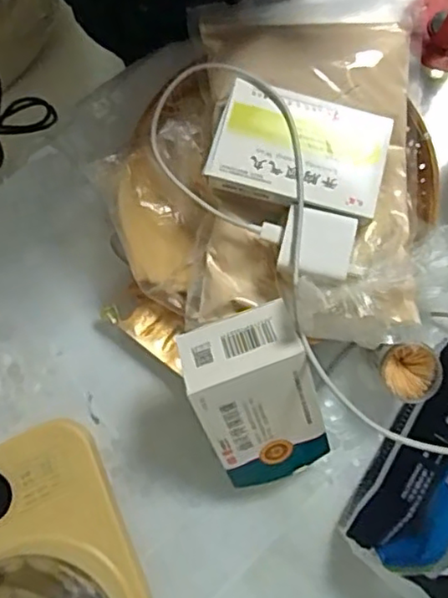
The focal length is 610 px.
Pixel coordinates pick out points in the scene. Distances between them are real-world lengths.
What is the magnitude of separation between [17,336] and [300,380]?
263mm

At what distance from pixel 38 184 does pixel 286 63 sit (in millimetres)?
251

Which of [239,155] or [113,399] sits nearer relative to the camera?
[239,155]

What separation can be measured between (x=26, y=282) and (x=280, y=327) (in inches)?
10.04

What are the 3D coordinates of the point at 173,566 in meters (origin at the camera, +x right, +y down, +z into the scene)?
(-0.038, 0.207, 0.531)

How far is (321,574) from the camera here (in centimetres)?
52.2

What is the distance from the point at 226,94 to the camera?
18.19 inches

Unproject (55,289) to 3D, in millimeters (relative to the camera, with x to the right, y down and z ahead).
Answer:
(-147, -11, 549)

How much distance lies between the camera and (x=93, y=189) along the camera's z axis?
55.4 centimetres

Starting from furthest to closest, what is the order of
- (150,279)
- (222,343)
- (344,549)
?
(344,549) → (150,279) → (222,343)

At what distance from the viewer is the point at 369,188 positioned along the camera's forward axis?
434mm

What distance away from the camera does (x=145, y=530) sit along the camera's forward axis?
0.533 m

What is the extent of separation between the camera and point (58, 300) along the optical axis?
1.799 ft

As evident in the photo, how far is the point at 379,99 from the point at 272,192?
0.134 m

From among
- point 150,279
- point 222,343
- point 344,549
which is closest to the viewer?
point 222,343

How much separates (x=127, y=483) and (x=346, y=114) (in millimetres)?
346

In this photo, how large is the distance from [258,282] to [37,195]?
22.8cm

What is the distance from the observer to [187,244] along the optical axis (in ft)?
1.630

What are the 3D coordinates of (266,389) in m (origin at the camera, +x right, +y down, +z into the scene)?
(0.029, 0.058, 0.422)

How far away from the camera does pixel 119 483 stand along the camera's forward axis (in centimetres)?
53.5

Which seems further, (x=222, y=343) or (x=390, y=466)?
(x=390, y=466)

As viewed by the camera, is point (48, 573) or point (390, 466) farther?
point (390, 466)

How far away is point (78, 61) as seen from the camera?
0.919 meters
